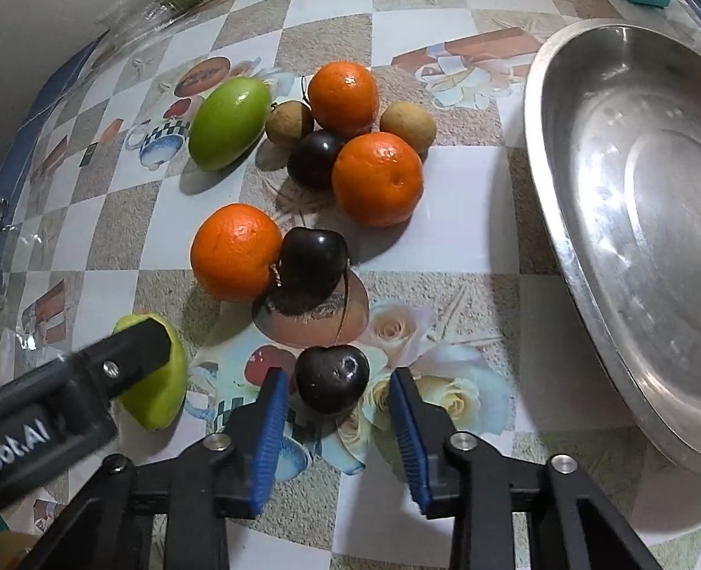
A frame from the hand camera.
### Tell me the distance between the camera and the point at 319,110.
~139 millimeters

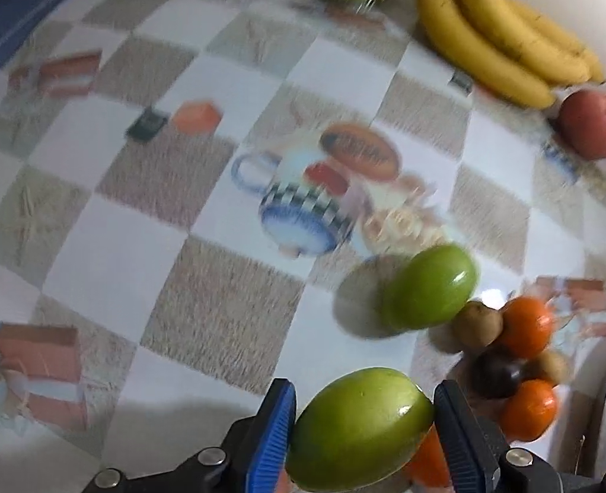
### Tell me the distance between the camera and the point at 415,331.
~172 millimeters

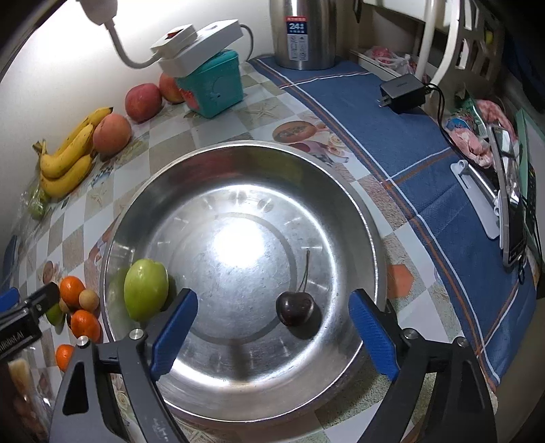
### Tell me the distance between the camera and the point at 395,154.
~200 millimeters

